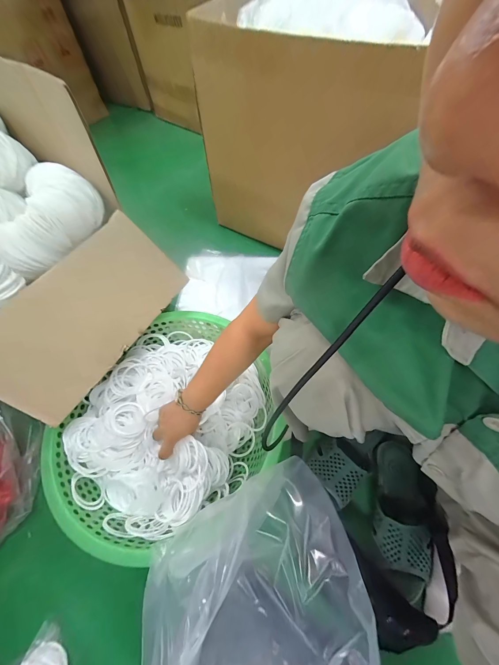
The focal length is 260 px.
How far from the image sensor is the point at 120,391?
1.784ft

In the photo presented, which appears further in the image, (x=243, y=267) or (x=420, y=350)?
(x=243, y=267)

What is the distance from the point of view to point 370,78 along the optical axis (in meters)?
0.75

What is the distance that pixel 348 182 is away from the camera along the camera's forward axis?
203 mm

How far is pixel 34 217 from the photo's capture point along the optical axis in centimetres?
41.5

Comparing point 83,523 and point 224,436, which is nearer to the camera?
point 83,523

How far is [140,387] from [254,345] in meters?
0.33

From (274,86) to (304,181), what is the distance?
1.234 feet

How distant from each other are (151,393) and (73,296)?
0.25 meters

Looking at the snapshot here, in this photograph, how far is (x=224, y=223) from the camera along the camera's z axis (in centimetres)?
95.7

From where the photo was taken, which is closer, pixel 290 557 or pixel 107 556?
pixel 290 557

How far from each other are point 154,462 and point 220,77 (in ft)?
2.53

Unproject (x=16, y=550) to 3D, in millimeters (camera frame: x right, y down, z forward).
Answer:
(-449, 421, 492)

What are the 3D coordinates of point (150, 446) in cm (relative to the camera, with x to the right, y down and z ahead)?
(-21.0, 24.0, 53.9)

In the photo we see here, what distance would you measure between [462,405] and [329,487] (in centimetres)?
35.8

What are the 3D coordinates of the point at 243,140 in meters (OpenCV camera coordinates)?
(-0.015, -0.529, 0.702)

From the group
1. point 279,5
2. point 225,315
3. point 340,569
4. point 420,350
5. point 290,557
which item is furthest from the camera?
point 225,315

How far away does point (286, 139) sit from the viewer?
0.78m

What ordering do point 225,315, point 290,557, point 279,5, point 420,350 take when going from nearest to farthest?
point 420,350 < point 290,557 < point 279,5 < point 225,315

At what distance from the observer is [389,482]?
49.4 centimetres

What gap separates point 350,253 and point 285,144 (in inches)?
31.82

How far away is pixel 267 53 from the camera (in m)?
0.53

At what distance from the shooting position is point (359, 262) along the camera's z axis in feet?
0.63
